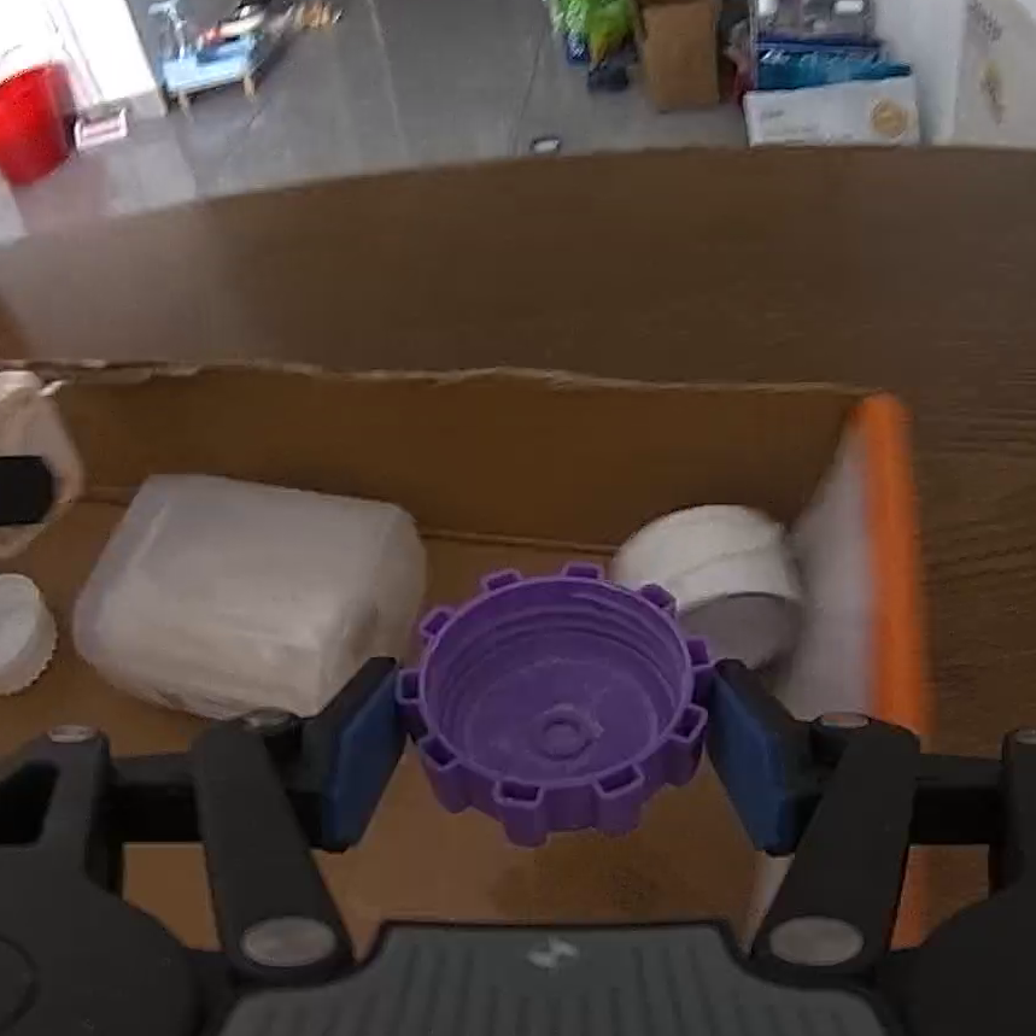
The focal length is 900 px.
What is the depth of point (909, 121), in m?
1.372
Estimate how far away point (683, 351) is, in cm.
31.8
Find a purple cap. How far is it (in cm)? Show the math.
Position in the image: (555, 707)
Opposite edges: (405, 727), (712, 679)
Apparent span = sqrt((712 - 405)^2 + (727 - 679)^2) = 311 px
Real span ≈ 4.5 cm
Depth = focal length * real span / apparent span = 900 * 4.5 / 311 = 13.0 cm
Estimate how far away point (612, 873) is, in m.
0.197
